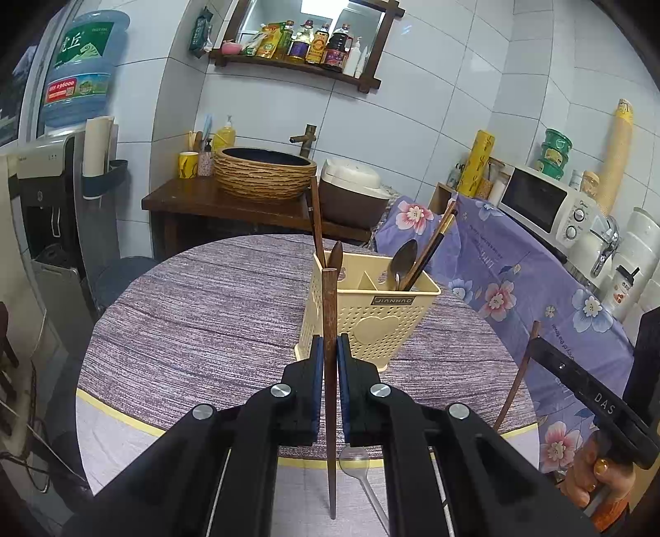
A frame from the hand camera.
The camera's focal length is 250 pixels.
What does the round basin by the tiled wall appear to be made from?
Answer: Its outside looks like woven wicker or a similar woven material.
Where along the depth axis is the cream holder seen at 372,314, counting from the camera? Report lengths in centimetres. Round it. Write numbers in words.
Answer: Twenty-six centimetres.
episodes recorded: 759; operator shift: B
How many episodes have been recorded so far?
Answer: 759 episodes
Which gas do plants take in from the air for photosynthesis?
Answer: Carbon dioxide
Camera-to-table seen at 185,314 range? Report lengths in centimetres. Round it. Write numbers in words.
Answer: Thirty-four centimetres.
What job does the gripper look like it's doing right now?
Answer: It seems to be picking up a chopstick or similar thin stick, or placing it at the basket of utensils.
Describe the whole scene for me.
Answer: This is a kitchen or dining area with white tiled walls and a round table covered by a streaky grey cloth. A cream basket of utensils sits on the table with a black gripper in front of it, and a person's hand holds another black tool at the right. Around the edges are a water dispenser, a shelf of bottles, a microwave and a purple floral cloth.
